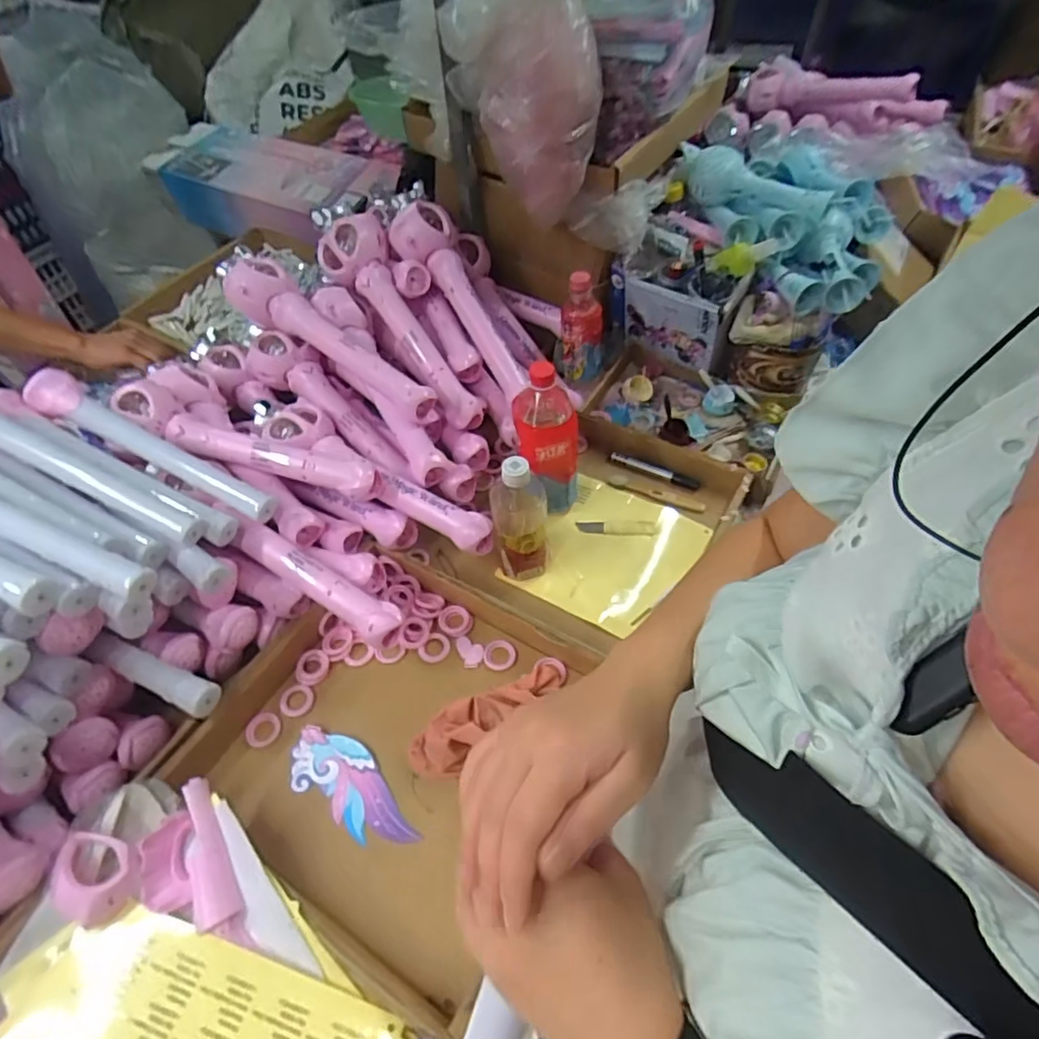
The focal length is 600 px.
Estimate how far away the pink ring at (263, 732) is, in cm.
66.8
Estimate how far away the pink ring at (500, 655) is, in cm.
70.7
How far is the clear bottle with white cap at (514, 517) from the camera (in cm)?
71.5
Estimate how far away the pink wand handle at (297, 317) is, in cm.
79.4
